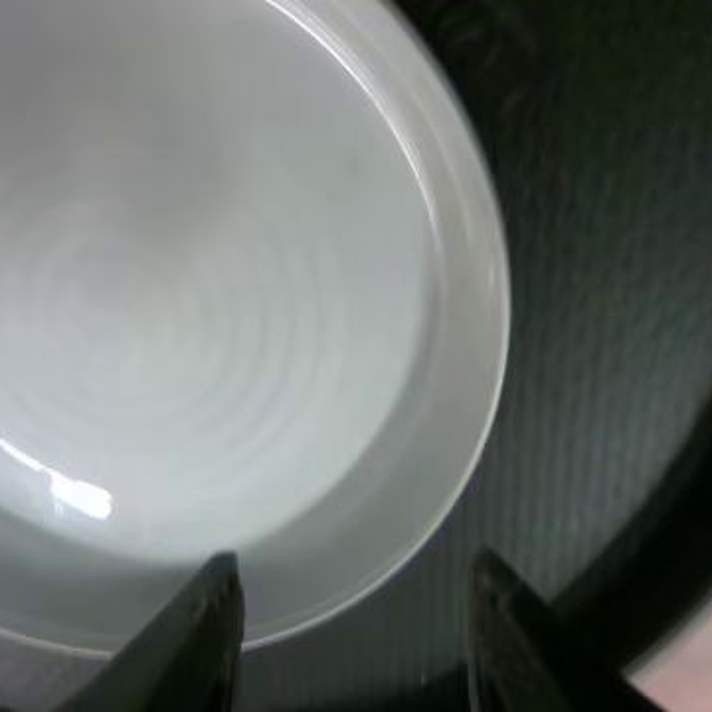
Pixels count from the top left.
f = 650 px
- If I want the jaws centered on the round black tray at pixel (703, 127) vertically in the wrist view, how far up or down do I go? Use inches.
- 2.2 inches up.
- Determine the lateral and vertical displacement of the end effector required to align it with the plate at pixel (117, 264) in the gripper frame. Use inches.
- 2.3 inches left, 0.9 inches up.
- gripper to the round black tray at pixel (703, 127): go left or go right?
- Right.
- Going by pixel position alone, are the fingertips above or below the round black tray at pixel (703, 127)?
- Below.
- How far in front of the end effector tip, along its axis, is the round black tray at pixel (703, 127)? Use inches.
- 3.1 inches.
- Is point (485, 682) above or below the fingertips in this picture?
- Below.
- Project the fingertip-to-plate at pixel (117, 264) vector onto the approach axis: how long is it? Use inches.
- 3.2 inches.
